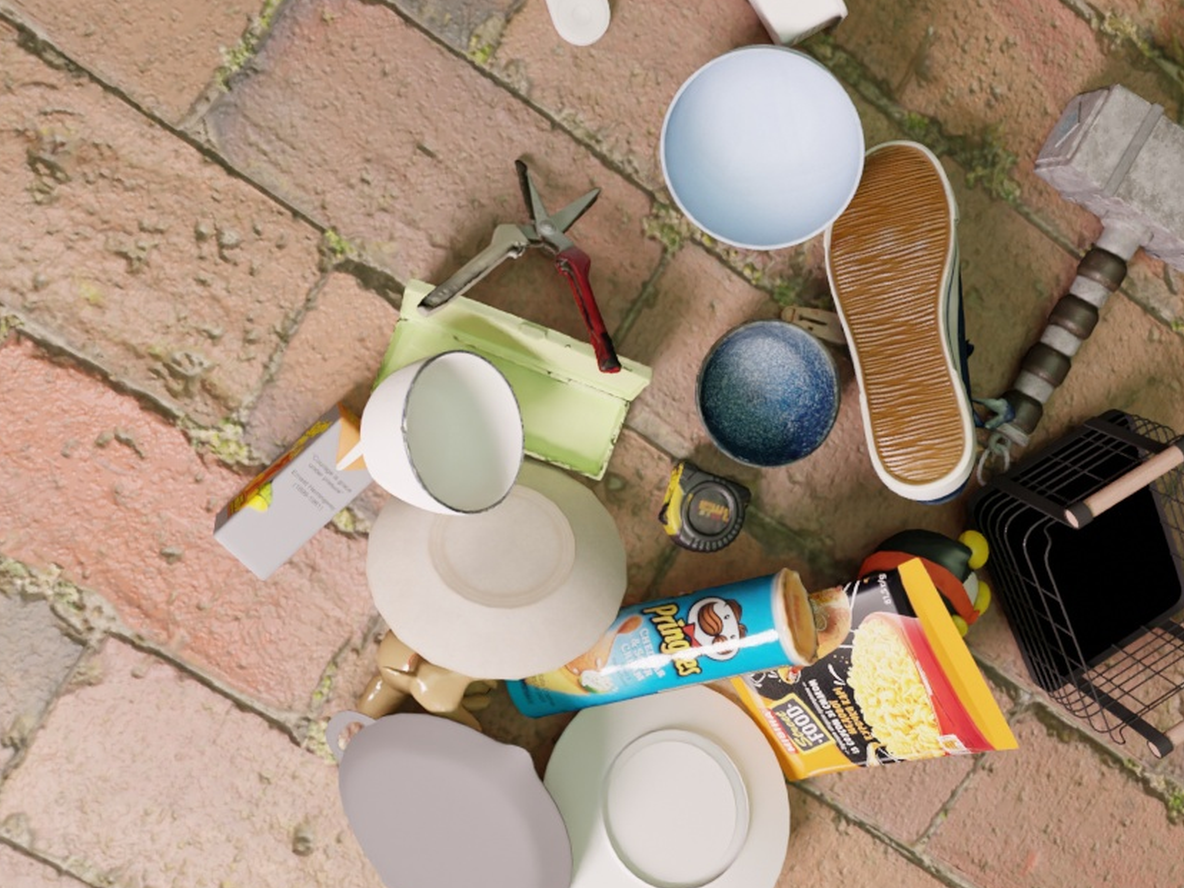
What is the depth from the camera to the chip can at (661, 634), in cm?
97.4
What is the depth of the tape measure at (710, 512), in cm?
103.2
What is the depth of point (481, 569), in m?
0.94
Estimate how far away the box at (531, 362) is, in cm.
97.7
